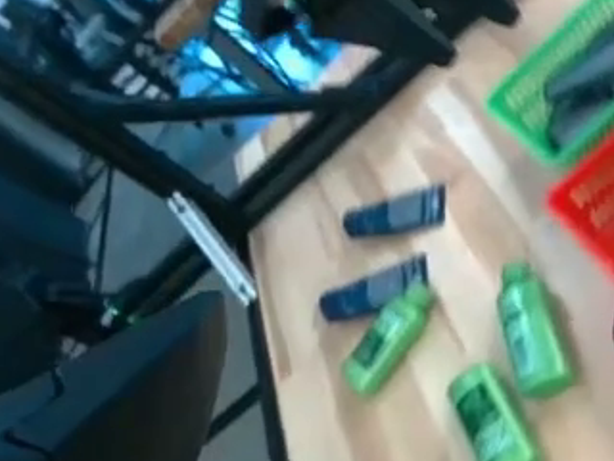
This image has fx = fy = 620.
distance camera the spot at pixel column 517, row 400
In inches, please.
16.3

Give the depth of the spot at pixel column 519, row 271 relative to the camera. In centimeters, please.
43.8

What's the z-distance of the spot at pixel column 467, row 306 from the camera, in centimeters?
48.6

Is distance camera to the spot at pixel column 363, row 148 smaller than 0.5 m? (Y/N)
N

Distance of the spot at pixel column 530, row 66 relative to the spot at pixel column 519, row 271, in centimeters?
17.6

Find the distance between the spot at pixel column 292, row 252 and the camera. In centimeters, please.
70.1

